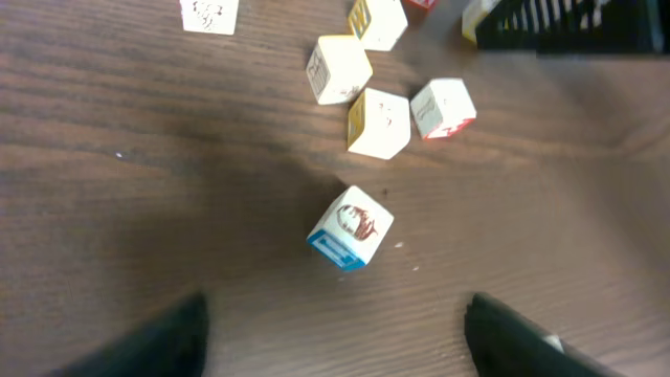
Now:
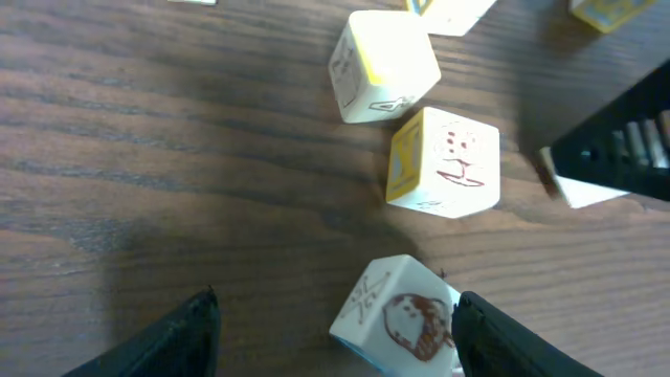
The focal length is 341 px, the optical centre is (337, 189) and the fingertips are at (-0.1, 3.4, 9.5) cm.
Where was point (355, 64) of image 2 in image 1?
[323, 66]
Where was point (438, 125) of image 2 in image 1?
[373, 98]
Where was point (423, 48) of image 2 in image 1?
[361, 55]
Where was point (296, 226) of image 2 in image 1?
[295, 162]
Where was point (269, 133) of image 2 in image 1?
[273, 110]
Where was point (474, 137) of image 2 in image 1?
[395, 105]
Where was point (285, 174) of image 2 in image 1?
[284, 133]
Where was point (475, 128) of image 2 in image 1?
[395, 100]
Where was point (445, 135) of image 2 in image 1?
[378, 104]
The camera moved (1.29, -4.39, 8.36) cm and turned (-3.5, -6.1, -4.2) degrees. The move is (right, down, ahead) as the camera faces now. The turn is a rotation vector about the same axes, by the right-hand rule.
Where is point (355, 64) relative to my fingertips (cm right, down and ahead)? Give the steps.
Match in image 1: (323, 66)
Lens distortion: small
With the camera's turn undone = (323, 66) rotated by (3.5, 6.1, 4.2) degrees = (370, 42)
Disparity in y = 42 - 64 = -22 px
Pixels from centre = 42 - 189 = -147 px
Depth = (focal length · move down - pixels from centre · move ahead) / disparity = (341 · (-4.39) - (-147) · 8.36) / (-22) = (-1496.99 - (-1228.92)) / (-22) = -268.07 / (-22) = 12.2 cm
Right of the camera = (x - centre x) · depth / focal length = (355 - 337) · 12.2 / 341 = 0.6 cm
Down from the camera = (y - centre y) · depth / focal length = (64 - 189) · 12.2 / 341 = -4.5 cm
Offset = (right, down, depth) - fingertips = (0.6, -4.5, 12.2) - (-0.1, 3.4, 9.5) = (0.7, -7.9, 2.7) cm
Between the fingers? no
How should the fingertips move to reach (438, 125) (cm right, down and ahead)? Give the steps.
Match in image 1: (373, 98)
Lens distortion: small
With the camera's turn undone = (373, 98) rotated by (3.5, 6.1, 4.2) degrees = (419, 78)
Disparity in y = 78 - 125 = -47 px
Pixels from centre = 78 - 189 = -111 px
Depth = (focal length · move down - pixels from centre · move ahead) / disparity = (341 · (-4.39) - (-111) · 8.36) / (-47) = (-1496.99 - (-927.96)) / (-47) = -569.03 / (-47) = 12.1 cm
Right of the camera = (x - centre x) · depth / focal length = (438 - 337) · 12.1 / 341 = 3.6 cm
Down from the camera = (y - centre y) · depth / focal length = (125 - 189) · 12.1 / 341 = -2.3 cm
Offset = (right, down, depth) - fingertips = (3.6, -2.3, 12.1) - (-0.1, 3.4, 9.5) = (3.7, -5.7, 2.6) cm
Between the fingers? no
